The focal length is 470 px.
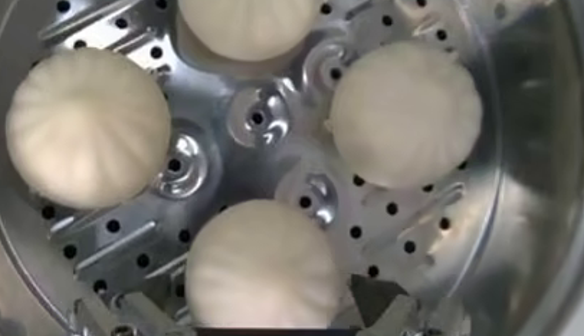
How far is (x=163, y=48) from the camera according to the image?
251 mm

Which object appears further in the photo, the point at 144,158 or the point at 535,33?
the point at 535,33

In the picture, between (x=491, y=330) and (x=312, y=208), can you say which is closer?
(x=491, y=330)

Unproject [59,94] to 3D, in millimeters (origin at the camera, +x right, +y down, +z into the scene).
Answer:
(-103, -33, 198)

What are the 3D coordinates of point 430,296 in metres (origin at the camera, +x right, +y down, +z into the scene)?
(0.075, 0.071, 0.267)

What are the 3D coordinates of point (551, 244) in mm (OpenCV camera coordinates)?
(112, 34, 218)

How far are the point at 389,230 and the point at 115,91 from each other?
0.529 feet

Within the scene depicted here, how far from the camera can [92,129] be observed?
198 millimetres

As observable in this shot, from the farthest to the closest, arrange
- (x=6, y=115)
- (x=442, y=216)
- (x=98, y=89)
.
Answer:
(x=442, y=216), (x=6, y=115), (x=98, y=89)

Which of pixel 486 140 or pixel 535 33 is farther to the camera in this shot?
pixel 486 140

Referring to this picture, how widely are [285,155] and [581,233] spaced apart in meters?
0.139

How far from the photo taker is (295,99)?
26.5cm

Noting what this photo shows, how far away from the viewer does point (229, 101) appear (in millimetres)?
256

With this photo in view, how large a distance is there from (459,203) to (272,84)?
0.406ft

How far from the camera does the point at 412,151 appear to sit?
0.234 metres

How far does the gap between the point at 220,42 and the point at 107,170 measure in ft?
0.281

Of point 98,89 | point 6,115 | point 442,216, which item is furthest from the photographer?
point 442,216

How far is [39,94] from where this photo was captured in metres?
0.199

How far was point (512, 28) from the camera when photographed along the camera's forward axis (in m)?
0.257

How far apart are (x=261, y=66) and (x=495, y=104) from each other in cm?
13.4

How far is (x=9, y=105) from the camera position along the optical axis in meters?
0.226

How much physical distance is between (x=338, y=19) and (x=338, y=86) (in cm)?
4.6

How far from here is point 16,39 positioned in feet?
0.755
